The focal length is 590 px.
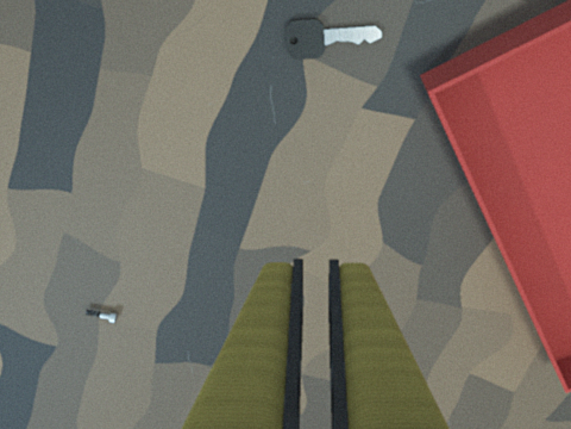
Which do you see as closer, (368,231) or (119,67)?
(119,67)

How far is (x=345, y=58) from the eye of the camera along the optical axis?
0.984 feet

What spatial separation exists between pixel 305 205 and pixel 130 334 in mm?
153

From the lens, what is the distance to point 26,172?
34.3 cm

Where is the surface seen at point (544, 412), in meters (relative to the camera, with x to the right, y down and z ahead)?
(0.184, 0.141, 0.411)

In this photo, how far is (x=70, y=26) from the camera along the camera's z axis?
0.30 meters

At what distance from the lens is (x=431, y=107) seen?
309 millimetres

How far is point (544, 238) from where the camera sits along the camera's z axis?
1.113 ft

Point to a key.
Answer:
(321, 37)

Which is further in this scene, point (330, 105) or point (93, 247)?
point (93, 247)

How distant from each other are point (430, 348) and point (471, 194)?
0.380 ft

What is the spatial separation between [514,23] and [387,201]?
0.378 ft

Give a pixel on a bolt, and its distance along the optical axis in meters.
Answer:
(104, 315), 0.384 meters

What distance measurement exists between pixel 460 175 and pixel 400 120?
0.05 metres

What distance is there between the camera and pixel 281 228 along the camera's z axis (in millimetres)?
351

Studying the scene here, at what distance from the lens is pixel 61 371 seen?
1.370 ft

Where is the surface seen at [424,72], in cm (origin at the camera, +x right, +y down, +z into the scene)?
(7.2, -7.3, 30.0)

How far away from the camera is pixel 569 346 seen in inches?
14.83
